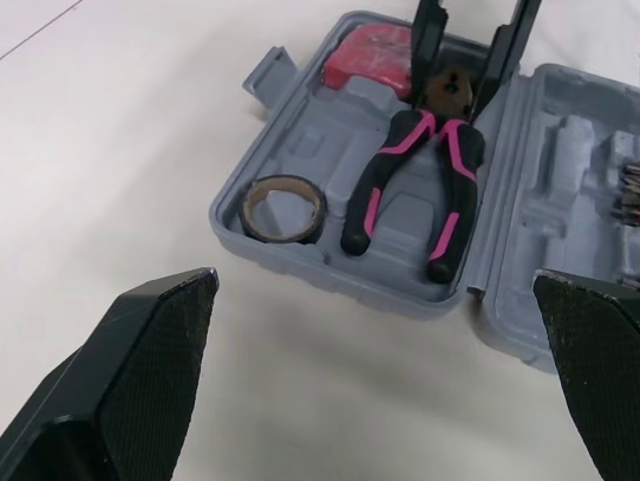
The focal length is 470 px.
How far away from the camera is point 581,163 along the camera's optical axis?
246 millimetres

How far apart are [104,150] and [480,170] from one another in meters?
0.204

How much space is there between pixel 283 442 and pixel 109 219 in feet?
0.448

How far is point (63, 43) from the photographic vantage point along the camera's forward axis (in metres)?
0.310

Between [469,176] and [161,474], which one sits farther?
[469,176]

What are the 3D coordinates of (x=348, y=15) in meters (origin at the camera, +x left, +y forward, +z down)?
(-0.019, 0.313, -0.152)

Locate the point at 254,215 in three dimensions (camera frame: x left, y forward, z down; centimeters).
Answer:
(3.2, 22.6, -1.2)

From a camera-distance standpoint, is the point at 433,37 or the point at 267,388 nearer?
the point at 267,388

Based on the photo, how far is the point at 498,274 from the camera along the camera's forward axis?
0.664 feet

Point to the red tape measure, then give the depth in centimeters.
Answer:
[371, 58], 28.5 centimeters

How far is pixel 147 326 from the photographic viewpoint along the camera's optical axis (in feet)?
0.227

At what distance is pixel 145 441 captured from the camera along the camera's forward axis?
0.067 meters

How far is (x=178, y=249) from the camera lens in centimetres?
21.9

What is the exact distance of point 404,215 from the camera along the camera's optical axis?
231mm

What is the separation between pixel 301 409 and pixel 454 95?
18.8 cm

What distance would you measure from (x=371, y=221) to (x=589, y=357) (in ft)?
0.452

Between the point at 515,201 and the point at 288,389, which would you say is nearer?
the point at 288,389

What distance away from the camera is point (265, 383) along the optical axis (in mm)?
186
